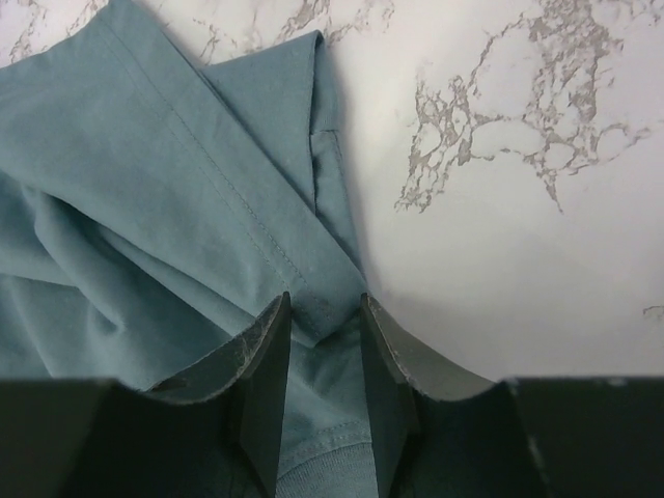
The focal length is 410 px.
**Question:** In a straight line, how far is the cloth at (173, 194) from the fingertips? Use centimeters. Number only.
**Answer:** 8.0

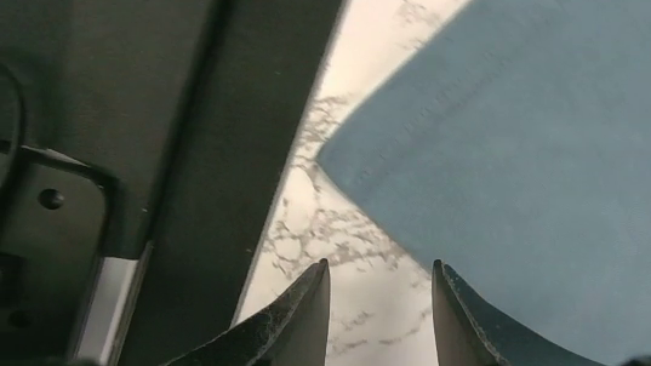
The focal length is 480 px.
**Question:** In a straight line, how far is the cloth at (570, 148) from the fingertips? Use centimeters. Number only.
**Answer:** 9.5

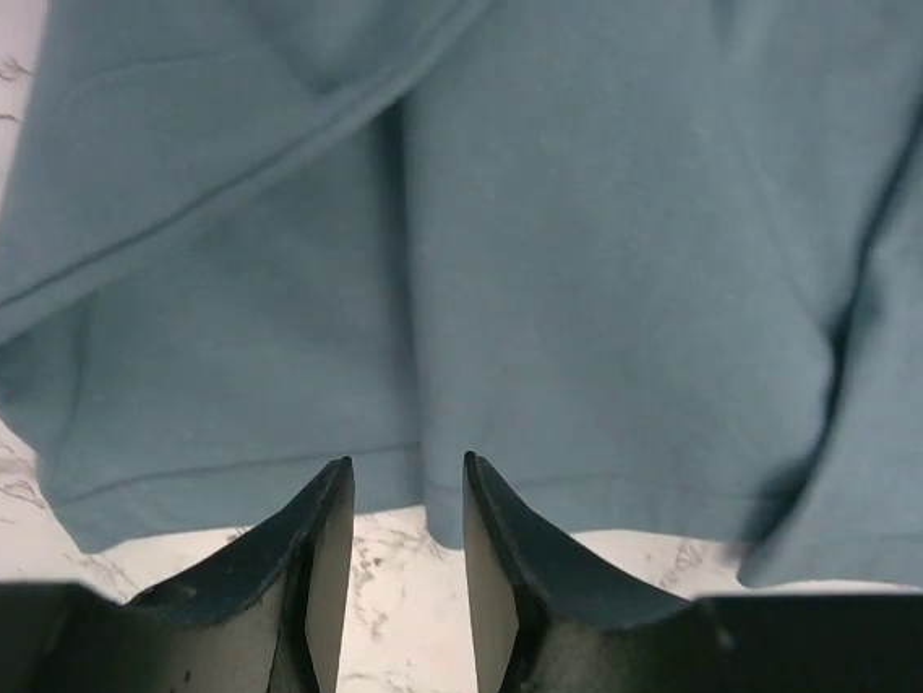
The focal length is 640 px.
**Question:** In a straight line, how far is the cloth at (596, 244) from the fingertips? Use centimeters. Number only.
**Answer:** 7.7

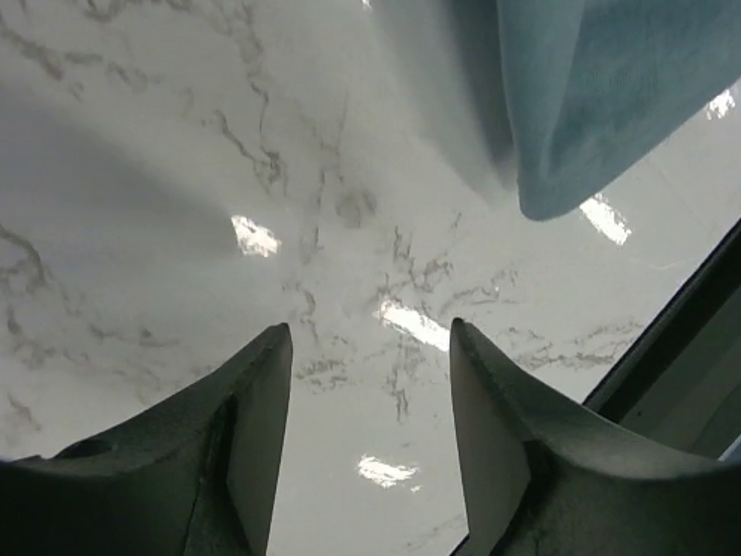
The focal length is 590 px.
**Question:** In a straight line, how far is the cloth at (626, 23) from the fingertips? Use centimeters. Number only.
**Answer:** 10.8

